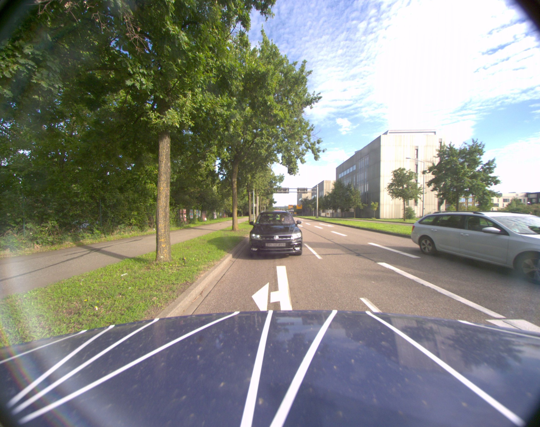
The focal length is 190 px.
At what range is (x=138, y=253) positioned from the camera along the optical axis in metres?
7.17

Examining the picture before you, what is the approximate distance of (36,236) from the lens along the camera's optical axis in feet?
20.6

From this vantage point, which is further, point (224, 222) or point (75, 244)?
point (224, 222)

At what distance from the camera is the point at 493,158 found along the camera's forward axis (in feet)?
74.8

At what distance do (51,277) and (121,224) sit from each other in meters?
6.39

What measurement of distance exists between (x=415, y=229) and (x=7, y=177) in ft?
50.3

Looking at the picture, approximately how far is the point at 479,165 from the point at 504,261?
92.7 ft

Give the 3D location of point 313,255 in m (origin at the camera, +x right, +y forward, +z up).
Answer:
(1.62, 7.34, -1.55)

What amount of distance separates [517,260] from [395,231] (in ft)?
33.0

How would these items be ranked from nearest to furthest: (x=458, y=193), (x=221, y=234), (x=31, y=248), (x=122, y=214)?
(x=31, y=248) < (x=122, y=214) < (x=221, y=234) < (x=458, y=193)

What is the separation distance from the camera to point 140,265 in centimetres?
560

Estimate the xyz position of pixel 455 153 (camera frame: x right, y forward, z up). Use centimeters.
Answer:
(2275, 2337, 766)

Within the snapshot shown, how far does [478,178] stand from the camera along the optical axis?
72.3ft

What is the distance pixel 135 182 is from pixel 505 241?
14.8 m

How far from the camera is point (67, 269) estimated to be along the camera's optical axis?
5.14 m

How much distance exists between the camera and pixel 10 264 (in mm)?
5337

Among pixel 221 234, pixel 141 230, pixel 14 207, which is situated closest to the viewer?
pixel 14 207

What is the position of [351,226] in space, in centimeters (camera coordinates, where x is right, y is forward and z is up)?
(790, 1870, -112)

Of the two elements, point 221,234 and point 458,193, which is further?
point 458,193

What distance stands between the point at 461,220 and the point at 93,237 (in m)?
13.6

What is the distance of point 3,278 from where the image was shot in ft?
14.5

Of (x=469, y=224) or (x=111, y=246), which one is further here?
(x=111, y=246)

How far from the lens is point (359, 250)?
8112 mm
